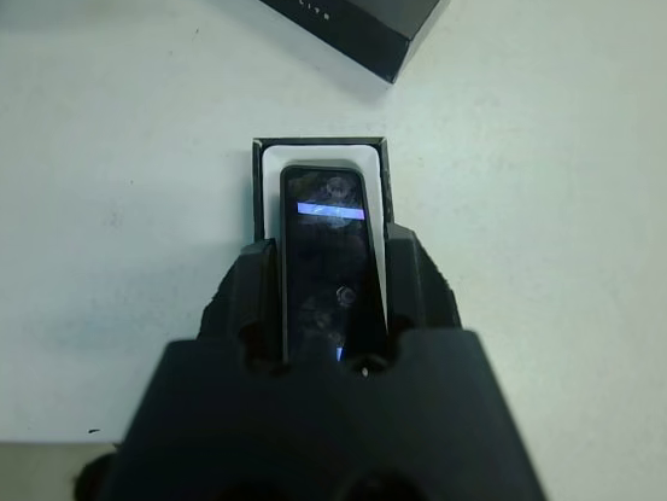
Give me the depth of the spot at (180, 273). Report lengths in mm. Just the number.

136

Give me the depth of the spot at (454, 216). Report lengths in mm. Just the number.

154

Give me the depth of the spot at (380, 44). Report lengths in mm. Just the number.

143

Give me the depth of the spot at (79, 164). Report lengths in mm. Just the number.

139

Give me the depth of the spot at (319, 255). Report lengths in mm. Just the number.

108

Give me the depth of the spot at (524, 238). Report lengths in mm. Just the number.

155

What's the distance to the spot at (33, 391) from the camera position? Report lengths in mm. Just the number.

124

Roughly how far is the spot at (524, 238) from the spot at (79, 164) in the actual scene? Report lengths in mm. Just the number.

185

